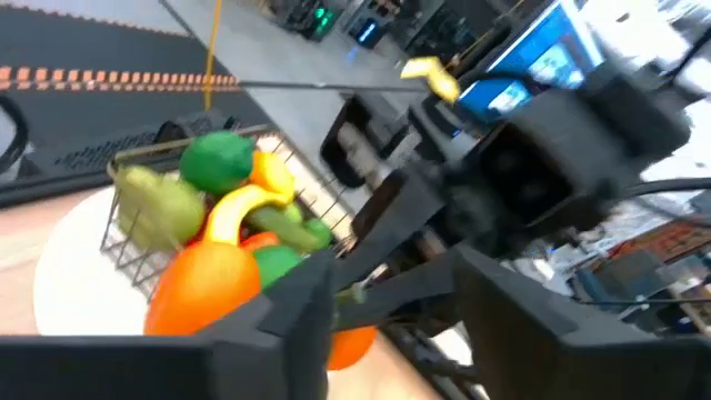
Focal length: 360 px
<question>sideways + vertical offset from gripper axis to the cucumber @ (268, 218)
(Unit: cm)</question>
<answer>Move 12.4 cm left and 11.6 cm down.</answer>
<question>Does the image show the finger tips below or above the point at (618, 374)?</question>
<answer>The finger tips appear above the point at (618, 374) in the image.</answer>
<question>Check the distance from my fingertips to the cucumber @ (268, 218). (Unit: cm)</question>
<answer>Something like 36.2 cm.</answer>
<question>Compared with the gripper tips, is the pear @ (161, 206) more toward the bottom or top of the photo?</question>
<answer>The pear @ (161, 206) is closer to the top edge than the gripper tips.</answer>
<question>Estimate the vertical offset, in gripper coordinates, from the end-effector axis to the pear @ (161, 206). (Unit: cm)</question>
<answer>Go 6.4 cm down.</answer>
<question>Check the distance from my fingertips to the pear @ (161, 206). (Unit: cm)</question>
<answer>Something like 30.8 cm.</answer>
